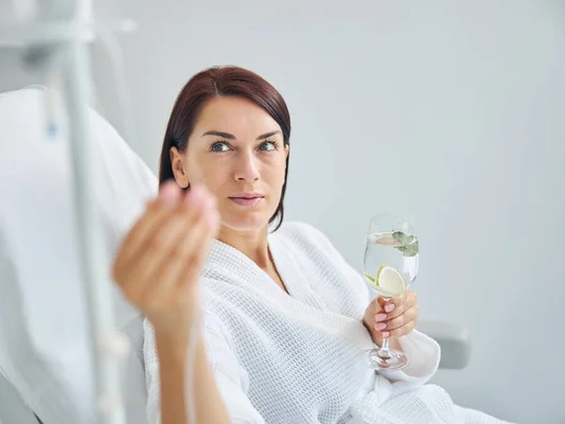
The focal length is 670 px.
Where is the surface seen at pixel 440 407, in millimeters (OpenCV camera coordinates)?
(346, 428, 1478)

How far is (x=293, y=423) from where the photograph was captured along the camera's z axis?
1.26m

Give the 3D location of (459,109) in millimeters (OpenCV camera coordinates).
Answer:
(532, -307, 2030)

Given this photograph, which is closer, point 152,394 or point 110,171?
point 152,394

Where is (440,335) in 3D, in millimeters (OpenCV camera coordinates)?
(380, 297, 1625)

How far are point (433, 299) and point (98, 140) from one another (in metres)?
1.25

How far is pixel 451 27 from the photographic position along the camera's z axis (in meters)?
1.98

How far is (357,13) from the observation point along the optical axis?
197 cm

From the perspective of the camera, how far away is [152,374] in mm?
1059

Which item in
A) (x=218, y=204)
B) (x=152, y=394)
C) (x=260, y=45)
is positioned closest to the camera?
(x=152, y=394)

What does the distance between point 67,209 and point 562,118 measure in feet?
4.93

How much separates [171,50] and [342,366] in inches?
40.3

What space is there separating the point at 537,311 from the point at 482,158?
0.53 m

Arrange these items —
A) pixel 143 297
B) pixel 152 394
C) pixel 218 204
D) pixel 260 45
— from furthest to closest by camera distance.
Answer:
pixel 260 45, pixel 218 204, pixel 152 394, pixel 143 297

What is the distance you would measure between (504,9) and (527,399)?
4.08 ft

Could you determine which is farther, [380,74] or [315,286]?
[380,74]

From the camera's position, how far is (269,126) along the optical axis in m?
1.34

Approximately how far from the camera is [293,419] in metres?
1.26

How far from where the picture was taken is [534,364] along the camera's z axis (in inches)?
86.7

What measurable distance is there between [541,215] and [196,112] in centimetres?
125

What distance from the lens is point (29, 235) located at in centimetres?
113

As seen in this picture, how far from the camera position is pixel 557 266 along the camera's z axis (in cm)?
213

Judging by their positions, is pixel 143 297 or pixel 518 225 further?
pixel 518 225
